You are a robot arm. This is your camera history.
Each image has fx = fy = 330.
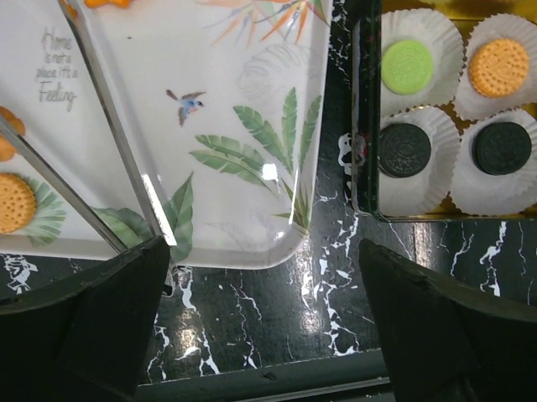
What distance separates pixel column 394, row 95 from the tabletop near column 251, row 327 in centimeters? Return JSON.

{"value_cm": 23.8}

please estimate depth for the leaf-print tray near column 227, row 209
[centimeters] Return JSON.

{"value_cm": 27.8}

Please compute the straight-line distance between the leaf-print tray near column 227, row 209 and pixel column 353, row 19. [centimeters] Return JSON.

{"value_cm": 19.5}

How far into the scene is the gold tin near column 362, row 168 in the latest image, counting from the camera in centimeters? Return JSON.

{"value_cm": 26.0}

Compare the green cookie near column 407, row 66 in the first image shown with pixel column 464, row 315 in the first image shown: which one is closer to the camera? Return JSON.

{"value": "pixel column 464, row 315 in the first image shown"}

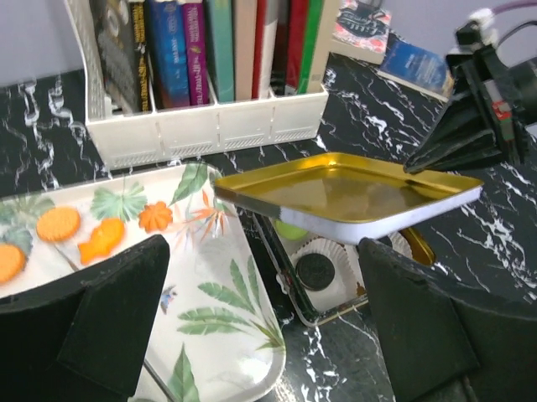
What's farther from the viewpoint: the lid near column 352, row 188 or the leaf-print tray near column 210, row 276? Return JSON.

{"value": "leaf-print tray"}

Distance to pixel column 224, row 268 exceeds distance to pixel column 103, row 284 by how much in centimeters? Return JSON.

{"value_cm": 30.8}

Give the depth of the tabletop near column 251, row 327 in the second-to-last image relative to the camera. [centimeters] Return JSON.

{"value_cm": 29.4}

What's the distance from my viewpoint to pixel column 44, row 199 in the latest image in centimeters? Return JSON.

{"value_cm": 41.2}

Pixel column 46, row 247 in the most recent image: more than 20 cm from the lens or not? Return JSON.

{"value": true}

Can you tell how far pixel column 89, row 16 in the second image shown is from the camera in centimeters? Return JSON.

{"value_cm": 44.2}

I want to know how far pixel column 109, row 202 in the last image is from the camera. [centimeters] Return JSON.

{"value_cm": 42.8}

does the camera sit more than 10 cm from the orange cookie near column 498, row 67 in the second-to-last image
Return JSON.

{"value": true}

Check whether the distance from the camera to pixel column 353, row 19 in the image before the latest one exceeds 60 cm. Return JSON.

{"value": false}

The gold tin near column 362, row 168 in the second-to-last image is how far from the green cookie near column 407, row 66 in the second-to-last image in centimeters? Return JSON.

{"value_cm": 9.6}

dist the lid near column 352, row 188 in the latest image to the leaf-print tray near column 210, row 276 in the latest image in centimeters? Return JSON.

{"value_cm": 19.9}

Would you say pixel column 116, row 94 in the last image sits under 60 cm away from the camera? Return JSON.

{"value": true}

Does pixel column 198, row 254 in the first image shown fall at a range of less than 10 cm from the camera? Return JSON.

{"value": false}

